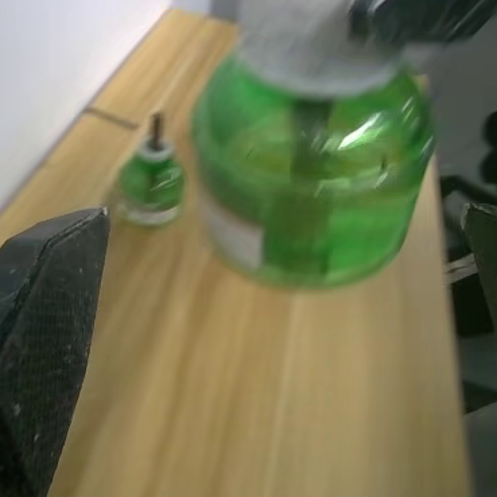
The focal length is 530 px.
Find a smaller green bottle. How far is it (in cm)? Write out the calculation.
Location: (147, 186)
Edge pixels: (124, 162), (185, 174)
Span in pixels = √((185 − 124)² + (174 − 162)²) = 62 px
True span ≈ 4.0 cm
Depth = focal length × true span / span in pixels = 530 × 4.0 / 62 = 34.2 cm
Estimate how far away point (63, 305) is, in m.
0.08
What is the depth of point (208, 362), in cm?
27.9
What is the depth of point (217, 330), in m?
0.29
